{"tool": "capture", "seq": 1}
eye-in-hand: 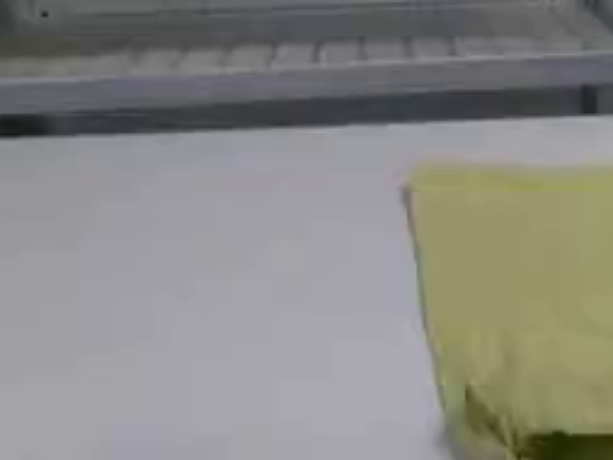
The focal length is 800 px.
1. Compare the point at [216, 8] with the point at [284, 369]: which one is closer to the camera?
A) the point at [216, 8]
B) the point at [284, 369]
B)
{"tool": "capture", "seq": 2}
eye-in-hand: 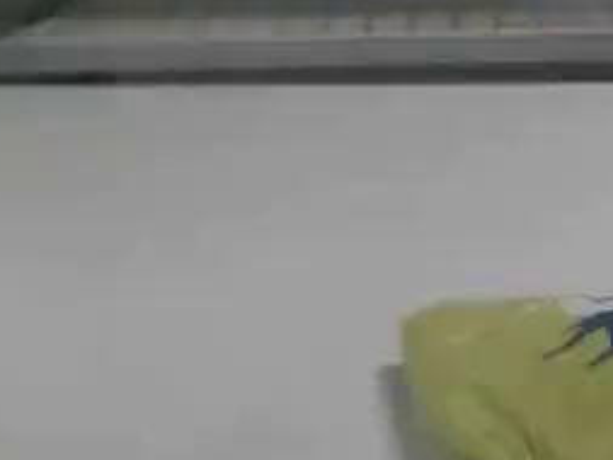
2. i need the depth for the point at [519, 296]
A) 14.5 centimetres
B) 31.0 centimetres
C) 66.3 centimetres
B)
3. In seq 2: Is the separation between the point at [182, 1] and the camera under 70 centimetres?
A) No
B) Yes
A)
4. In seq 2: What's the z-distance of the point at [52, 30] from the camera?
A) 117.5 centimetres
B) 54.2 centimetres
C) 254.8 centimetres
A)
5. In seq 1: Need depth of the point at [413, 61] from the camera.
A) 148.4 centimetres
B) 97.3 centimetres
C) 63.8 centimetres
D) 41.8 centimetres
B)
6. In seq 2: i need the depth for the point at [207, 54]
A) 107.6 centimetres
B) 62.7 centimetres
A)
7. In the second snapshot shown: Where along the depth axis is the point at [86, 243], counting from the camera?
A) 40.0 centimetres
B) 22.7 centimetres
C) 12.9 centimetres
A)
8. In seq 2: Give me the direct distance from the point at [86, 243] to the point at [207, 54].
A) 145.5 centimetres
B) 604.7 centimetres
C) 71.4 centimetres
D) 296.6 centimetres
C)
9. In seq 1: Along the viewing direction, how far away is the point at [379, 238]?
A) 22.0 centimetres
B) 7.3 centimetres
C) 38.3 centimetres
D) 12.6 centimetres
C)
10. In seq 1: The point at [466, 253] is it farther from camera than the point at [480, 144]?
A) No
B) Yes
A)
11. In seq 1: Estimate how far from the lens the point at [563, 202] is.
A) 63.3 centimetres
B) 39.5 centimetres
B)
